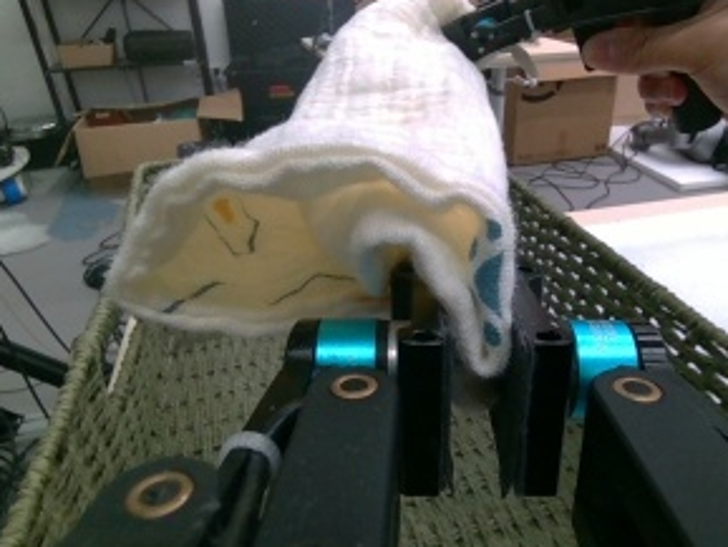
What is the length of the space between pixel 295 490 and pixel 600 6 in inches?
10.60

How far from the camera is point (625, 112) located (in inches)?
112.34

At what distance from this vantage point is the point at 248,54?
291.3cm

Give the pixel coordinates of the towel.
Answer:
(353, 187)

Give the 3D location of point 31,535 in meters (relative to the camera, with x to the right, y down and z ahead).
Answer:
(-0.101, 0.080, 0.174)

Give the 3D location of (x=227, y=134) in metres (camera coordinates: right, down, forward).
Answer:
(-0.647, -0.666, 2.692)

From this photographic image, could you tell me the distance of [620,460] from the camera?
2.37 inches

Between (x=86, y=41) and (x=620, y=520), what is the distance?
10.448 ft

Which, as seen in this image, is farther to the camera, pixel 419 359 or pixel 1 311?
pixel 1 311

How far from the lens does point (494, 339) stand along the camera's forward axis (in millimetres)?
91

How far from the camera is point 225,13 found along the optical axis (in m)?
2.823

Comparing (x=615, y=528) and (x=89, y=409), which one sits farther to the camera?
(x=89, y=409)

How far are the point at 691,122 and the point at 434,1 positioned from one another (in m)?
0.155

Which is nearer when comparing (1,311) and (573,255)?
(573,255)

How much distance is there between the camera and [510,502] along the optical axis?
11.12 inches

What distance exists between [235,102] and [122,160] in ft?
1.948

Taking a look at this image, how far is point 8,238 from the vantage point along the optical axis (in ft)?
7.101

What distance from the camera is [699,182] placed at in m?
2.216
